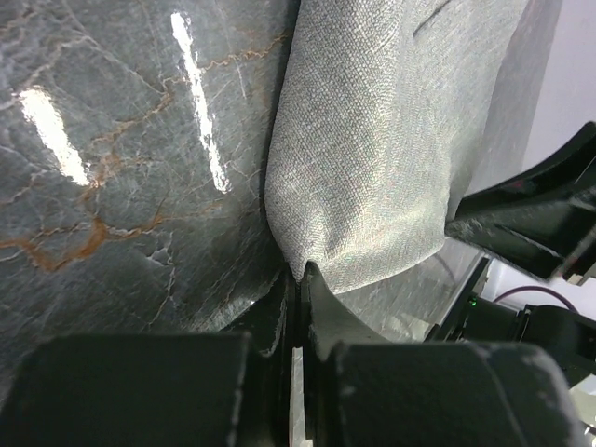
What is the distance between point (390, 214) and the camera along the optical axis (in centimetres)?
18.1

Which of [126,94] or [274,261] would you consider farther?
[274,261]

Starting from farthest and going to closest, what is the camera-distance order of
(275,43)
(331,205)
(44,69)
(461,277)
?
(461,277)
(331,205)
(275,43)
(44,69)

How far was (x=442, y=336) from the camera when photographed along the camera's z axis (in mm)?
444

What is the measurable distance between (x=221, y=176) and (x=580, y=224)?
24.3 cm

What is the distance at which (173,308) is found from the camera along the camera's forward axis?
0.372 feet

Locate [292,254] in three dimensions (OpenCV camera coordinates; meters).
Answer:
(-0.004, 0.011, 0.132)

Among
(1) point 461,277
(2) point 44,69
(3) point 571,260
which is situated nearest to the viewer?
(2) point 44,69

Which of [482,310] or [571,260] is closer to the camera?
[571,260]

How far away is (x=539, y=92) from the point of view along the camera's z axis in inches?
21.00

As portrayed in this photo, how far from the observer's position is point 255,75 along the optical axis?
112 millimetres

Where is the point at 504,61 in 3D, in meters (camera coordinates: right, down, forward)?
(0.185, -0.150, 0.333)

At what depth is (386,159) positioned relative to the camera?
151 mm

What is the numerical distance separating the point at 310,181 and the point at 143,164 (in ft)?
0.187

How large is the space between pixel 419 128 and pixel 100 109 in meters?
0.156

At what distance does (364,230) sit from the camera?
0.159 m

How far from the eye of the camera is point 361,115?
0.127m

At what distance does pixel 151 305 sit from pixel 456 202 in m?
0.257

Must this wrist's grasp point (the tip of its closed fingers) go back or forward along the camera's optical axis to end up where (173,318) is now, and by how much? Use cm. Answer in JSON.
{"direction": "back", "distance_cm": 3.5}

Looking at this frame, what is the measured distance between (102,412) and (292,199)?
4.00 inches

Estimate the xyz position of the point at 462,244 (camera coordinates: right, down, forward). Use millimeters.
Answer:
(179, 22, 409)

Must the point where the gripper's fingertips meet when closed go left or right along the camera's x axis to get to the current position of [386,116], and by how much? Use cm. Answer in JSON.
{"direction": "right", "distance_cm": 3.2}

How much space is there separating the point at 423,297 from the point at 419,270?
0.048m

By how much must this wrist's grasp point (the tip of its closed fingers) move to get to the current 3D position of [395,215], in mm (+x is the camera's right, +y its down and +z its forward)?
(48, -23, 37)

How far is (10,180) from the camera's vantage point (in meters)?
0.072

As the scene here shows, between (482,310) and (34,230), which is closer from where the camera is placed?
(34,230)

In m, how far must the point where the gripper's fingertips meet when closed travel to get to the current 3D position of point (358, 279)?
0.041
